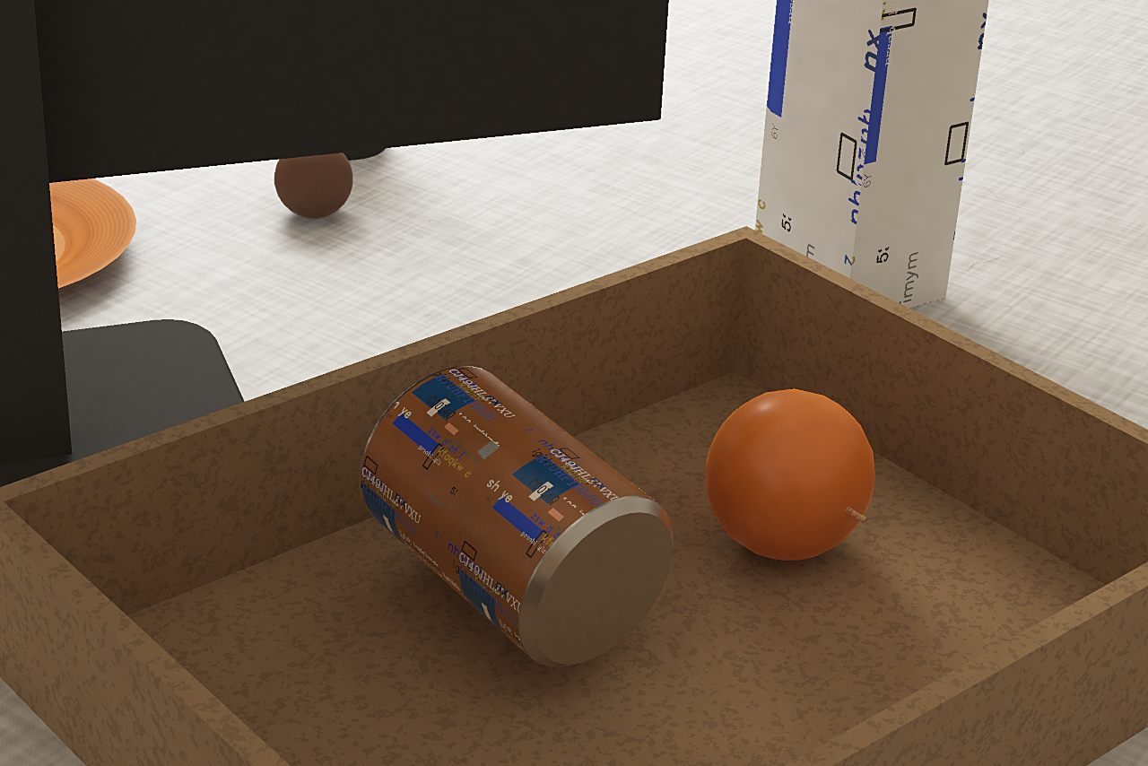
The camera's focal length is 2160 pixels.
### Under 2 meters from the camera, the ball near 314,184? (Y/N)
Y

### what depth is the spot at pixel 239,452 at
0.857 meters

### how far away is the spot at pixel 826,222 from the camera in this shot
1.089 meters

